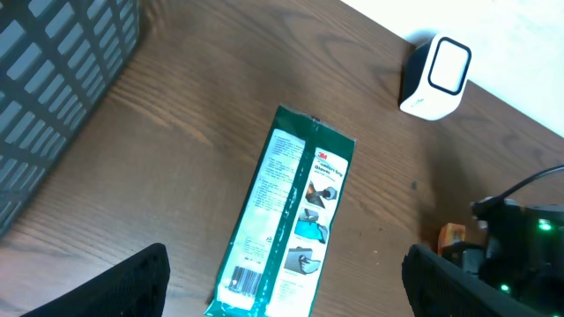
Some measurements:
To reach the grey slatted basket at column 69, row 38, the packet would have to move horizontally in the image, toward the left.
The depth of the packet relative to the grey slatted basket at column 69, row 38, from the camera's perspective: farther.
